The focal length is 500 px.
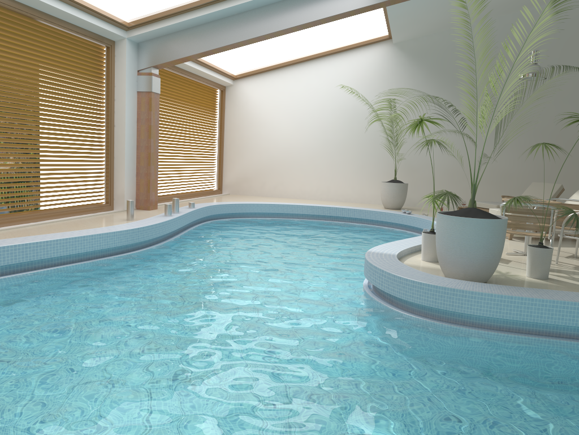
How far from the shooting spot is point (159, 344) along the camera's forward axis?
11.8 feet

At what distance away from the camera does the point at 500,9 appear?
38.0 feet

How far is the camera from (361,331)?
160 inches

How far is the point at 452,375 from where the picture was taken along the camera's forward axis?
331 centimetres

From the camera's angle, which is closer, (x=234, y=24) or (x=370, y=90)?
(x=234, y=24)

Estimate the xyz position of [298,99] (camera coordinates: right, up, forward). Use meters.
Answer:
(0.24, 3.18, 13.57)

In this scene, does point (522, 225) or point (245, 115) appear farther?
point (245, 115)

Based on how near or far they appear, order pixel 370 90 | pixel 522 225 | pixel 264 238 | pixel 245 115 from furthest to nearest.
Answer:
pixel 245 115 → pixel 370 90 → pixel 264 238 → pixel 522 225

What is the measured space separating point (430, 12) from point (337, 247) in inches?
237

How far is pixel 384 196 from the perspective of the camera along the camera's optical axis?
12.1 meters

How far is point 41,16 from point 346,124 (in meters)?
7.99

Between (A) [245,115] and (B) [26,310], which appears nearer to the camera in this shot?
(B) [26,310]

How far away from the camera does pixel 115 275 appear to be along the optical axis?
216 inches

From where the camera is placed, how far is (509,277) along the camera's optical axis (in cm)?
516

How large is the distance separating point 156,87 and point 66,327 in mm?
6446

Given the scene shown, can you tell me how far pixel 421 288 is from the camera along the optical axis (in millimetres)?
4458

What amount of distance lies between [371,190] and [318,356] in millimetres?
10169

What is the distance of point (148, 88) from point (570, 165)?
32.4 feet

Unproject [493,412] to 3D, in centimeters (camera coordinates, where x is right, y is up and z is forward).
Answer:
(116, -110, 284)

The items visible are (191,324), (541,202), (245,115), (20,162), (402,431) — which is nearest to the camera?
(402,431)

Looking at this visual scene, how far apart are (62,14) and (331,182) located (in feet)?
26.0

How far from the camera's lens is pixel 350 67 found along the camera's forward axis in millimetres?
13142

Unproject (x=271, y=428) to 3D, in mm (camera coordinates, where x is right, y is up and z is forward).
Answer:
(-91, -1071, 2551)
